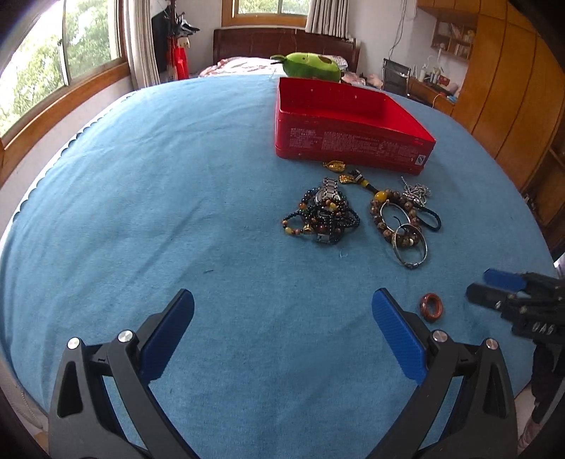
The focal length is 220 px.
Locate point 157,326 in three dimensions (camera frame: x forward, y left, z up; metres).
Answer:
(0.070, 0.051, -0.038)

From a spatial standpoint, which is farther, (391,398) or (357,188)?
(357,188)

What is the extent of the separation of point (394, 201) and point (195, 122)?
14.31 inches

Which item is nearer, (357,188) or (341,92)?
(357,188)

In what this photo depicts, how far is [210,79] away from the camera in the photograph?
56.9 cm

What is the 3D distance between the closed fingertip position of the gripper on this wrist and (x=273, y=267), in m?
0.059

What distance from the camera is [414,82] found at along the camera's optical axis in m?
1.783

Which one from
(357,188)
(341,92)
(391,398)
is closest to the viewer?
(391,398)

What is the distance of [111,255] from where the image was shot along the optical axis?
176mm

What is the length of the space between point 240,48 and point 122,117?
2.368m

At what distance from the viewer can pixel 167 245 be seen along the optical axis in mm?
191

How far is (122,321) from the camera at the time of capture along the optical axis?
14.0 cm

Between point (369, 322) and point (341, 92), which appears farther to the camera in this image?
point (341, 92)

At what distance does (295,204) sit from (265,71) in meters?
2.157

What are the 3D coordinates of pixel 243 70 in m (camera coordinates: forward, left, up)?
(1.701, 0.408, 1.617)

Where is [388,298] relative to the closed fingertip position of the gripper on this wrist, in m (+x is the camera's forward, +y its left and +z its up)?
(-0.038, -0.050, 0.003)

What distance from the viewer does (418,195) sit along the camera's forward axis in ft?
0.858

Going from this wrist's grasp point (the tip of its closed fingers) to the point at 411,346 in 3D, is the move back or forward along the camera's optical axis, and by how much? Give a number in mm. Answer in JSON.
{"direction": "back", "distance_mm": 66}

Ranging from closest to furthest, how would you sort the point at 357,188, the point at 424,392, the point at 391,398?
1. the point at 424,392
2. the point at 391,398
3. the point at 357,188

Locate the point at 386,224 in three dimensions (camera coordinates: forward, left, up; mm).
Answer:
(227, -116, 9)

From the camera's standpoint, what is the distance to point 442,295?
0.588ft

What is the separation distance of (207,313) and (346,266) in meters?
0.129

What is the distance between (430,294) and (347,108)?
0.391 metres

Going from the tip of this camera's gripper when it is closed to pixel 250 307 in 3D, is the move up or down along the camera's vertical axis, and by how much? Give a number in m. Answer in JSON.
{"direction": "down", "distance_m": 0.025}

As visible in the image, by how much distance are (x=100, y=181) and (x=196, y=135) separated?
0.180 metres

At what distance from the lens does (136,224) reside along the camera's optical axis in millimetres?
202

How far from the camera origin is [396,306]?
0.281 feet
